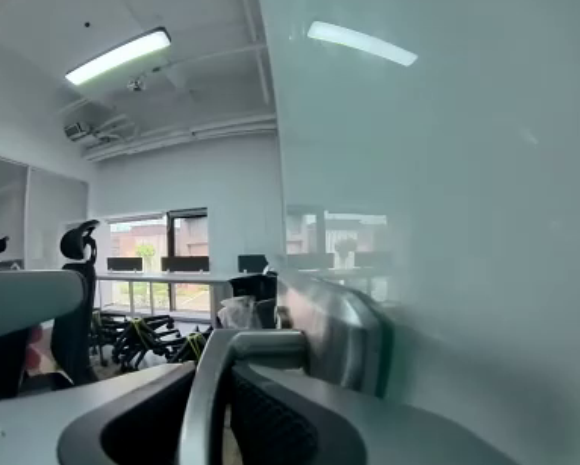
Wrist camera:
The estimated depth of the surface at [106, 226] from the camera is 3.33 meters.
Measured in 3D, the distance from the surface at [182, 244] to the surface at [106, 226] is 1.61 meters.
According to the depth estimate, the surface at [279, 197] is 3.27 meters from the camera.
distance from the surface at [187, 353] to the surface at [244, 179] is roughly 2.51 meters
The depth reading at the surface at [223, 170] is 3.30 meters.
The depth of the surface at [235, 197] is 3.28 meters.
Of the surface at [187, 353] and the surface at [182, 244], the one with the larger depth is the surface at [182, 244].
